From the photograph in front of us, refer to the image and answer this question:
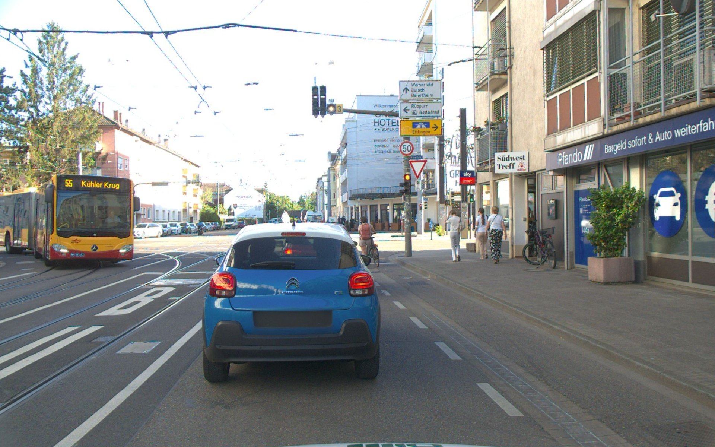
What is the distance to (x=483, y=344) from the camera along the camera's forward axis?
25.2ft

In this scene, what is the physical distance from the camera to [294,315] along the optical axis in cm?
537

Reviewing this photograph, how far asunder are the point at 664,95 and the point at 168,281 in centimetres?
1189

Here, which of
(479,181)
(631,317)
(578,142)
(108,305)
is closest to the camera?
(631,317)

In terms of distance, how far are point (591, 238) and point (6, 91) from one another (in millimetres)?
62363

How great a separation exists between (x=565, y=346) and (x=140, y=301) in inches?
313

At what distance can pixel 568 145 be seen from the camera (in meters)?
14.2

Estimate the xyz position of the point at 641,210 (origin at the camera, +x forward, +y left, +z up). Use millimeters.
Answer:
(12172, -5629, 179)

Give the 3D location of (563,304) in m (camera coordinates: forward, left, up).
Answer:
(9.87, -3.29, -1.32)

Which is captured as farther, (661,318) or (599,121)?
(599,121)

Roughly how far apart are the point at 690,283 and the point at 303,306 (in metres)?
8.35

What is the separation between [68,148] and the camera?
56642 mm

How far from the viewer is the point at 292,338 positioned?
17.5ft

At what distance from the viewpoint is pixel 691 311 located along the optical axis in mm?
8553

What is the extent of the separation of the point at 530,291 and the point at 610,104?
157 inches

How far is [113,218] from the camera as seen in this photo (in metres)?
21.3

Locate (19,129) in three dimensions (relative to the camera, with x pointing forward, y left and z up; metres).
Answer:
(57.64, 32.92, 8.22)

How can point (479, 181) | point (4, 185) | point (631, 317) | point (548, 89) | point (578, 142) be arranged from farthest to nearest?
point (4, 185)
point (479, 181)
point (548, 89)
point (578, 142)
point (631, 317)

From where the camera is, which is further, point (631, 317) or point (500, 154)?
point (500, 154)

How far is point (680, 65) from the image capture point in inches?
395

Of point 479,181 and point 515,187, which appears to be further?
point 479,181

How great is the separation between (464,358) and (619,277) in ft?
21.4

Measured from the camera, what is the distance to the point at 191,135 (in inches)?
2683
